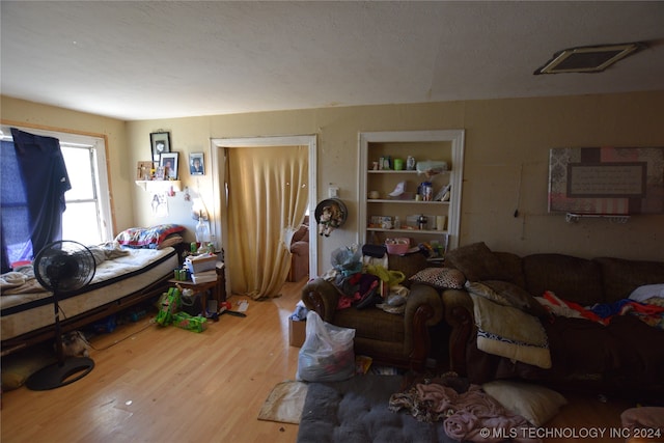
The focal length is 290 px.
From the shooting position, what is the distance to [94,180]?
11.3ft

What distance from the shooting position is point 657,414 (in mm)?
1361

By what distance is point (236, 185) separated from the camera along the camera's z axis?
364 centimetres

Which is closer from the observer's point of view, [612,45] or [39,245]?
[612,45]

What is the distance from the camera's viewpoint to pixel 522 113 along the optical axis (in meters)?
2.64

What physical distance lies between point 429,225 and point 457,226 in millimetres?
270

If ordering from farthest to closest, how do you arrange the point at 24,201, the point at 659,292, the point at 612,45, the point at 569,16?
the point at 24,201
the point at 659,292
the point at 612,45
the point at 569,16

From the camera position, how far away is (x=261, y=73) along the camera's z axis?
207 centimetres

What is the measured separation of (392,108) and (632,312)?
8.29ft

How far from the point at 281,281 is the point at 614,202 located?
134 inches

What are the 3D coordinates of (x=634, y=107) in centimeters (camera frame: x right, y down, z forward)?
(255, -96, 246)

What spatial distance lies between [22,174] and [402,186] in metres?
3.59

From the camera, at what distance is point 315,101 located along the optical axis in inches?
110

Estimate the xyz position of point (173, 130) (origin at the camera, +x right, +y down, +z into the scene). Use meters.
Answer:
(-1.93, -1.11, 3.55)

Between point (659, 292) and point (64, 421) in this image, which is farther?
point (659, 292)

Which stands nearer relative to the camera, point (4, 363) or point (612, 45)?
point (612, 45)

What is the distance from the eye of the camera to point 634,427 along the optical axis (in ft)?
4.52

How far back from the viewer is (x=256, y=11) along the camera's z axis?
1.33m

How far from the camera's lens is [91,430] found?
176 cm

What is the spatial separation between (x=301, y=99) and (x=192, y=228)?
2147 mm

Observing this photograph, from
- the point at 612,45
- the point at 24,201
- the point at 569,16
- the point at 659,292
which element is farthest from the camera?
the point at 24,201

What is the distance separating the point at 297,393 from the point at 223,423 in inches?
19.3

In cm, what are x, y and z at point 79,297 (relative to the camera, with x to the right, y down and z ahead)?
(-214, 64, 246)
